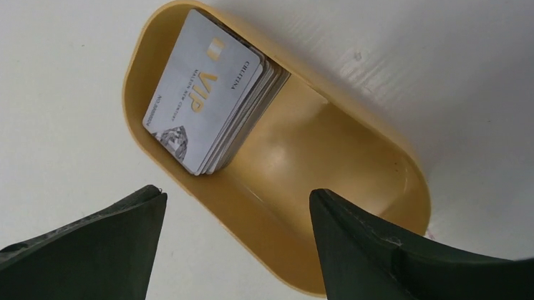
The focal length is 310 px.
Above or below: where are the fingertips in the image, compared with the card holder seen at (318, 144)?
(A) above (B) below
B
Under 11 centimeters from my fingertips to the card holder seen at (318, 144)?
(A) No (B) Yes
B
